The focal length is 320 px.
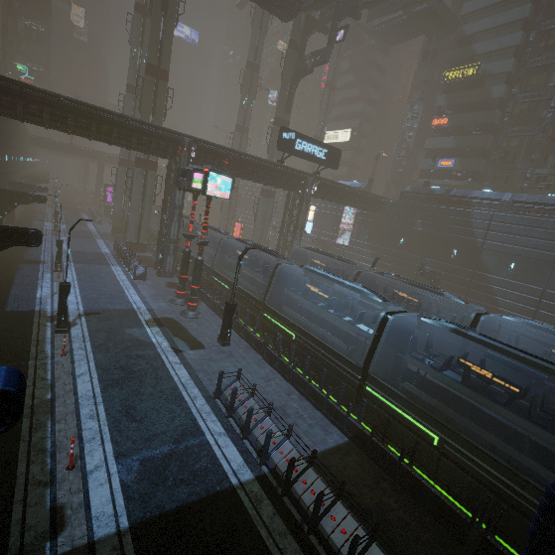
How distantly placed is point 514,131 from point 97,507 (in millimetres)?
54195

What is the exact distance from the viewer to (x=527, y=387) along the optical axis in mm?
10453

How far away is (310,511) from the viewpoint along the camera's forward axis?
8.68 m

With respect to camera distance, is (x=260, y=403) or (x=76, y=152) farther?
(x=76, y=152)

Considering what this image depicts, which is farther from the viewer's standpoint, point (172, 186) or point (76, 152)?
point (76, 152)

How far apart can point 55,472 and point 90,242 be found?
107 ft

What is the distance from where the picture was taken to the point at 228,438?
11.1 metres

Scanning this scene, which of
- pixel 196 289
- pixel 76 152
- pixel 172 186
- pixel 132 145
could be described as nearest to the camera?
pixel 196 289

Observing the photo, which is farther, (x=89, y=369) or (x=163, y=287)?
(x=163, y=287)

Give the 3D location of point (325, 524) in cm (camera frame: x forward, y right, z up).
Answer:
(832, 124, -640)

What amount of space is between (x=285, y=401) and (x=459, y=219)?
98.3ft

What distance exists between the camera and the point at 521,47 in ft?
127

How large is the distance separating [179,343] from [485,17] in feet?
184

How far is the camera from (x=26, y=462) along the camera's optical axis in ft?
28.7

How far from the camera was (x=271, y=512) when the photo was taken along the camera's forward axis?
875 centimetres

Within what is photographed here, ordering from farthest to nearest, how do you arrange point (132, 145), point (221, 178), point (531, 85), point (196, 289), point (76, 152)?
point (76, 152) > point (531, 85) > point (132, 145) > point (196, 289) > point (221, 178)

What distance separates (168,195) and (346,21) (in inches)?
1961

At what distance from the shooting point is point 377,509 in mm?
9512

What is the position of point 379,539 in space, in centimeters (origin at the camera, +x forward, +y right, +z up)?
(863, 275, -703)

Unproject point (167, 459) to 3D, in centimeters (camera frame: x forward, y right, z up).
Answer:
(976, -335, -551)

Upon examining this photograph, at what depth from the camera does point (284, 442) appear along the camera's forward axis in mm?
10472

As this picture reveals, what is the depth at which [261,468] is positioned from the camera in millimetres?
10112

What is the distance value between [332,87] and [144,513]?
2494 inches
